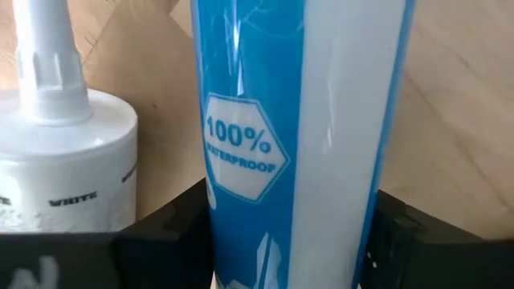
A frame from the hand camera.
### How much up-down offset separates the blue silicone tube from the TCP's approach line in the tool frame?
up by 3.7 centimeters

